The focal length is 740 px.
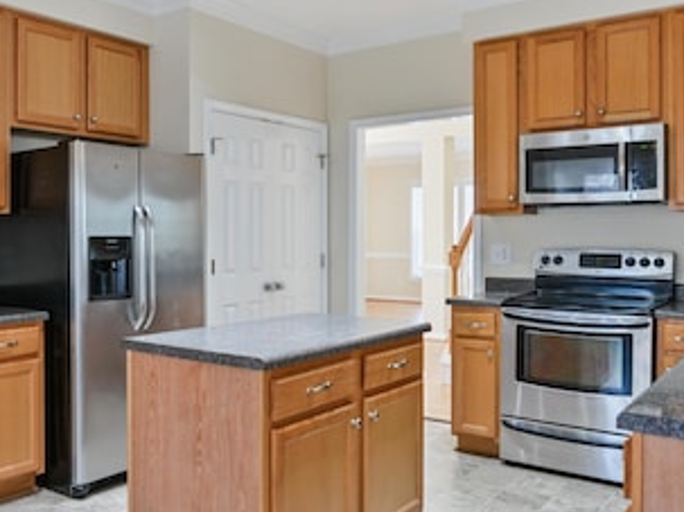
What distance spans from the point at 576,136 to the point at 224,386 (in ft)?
8.81

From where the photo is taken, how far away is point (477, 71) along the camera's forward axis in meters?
4.44

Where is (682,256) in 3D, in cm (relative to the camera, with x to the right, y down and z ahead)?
(180, -1, 414)

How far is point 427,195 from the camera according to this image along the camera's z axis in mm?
9825

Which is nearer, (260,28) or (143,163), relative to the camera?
(143,163)

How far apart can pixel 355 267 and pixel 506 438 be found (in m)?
1.72

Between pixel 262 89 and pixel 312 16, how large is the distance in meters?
0.57

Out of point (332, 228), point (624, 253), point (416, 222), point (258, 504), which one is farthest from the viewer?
point (416, 222)

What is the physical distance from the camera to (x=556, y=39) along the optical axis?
13.7 ft

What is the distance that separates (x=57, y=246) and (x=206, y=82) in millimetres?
1423

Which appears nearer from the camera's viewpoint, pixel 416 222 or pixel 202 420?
pixel 202 420

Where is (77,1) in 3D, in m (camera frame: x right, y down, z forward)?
(-1.44, -1.38, 3.84)

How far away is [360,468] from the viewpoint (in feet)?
8.56

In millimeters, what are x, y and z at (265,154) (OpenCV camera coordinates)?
(-515, -668, 4784)

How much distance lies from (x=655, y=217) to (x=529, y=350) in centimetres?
104

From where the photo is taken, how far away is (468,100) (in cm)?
480

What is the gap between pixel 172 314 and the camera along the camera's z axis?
383cm

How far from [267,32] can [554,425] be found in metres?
2.93

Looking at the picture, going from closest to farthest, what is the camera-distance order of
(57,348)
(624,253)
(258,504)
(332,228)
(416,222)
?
(258,504)
(57,348)
(624,253)
(332,228)
(416,222)

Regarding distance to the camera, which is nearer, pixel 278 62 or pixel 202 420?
pixel 202 420

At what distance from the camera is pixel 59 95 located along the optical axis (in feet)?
12.4

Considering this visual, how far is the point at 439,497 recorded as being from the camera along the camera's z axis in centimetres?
358

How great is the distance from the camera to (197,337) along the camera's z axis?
2.49 m
